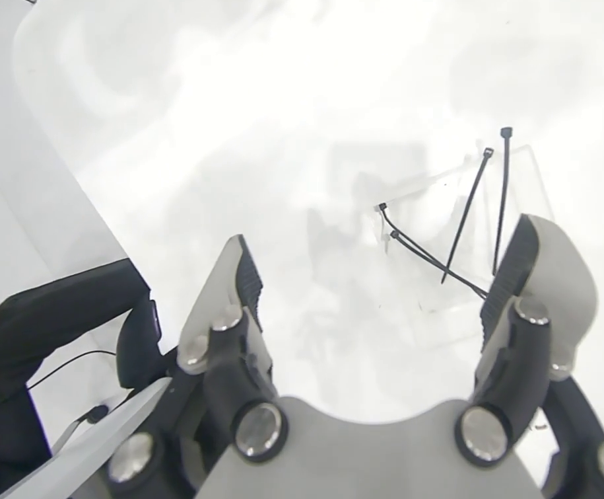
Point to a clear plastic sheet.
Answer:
[530,174]

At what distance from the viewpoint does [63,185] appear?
50.55 inches

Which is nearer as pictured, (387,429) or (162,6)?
(387,429)

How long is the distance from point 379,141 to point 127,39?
0.672ft

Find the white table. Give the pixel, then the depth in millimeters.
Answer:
[256, 28], 203 millimeters

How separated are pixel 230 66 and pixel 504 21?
184mm

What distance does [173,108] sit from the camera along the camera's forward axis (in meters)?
0.24

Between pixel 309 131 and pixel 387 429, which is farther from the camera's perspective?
pixel 309 131

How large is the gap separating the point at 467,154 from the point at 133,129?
0.819 feet

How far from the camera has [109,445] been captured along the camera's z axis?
39.3cm

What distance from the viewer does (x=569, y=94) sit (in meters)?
0.13

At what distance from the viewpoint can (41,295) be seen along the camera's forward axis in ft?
2.42

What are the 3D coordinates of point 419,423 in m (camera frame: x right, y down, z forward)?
(0.024, 0.034, 0.057)

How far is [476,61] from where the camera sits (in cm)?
15.1

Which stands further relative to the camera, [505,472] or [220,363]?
[220,363]

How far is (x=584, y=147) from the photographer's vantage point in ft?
0.45

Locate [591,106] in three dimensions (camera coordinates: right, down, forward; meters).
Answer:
(0.169, -0.084, 0.130)

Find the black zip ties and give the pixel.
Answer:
(467, 213)

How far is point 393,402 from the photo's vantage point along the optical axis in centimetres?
22.0

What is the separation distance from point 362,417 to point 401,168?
0.19 m
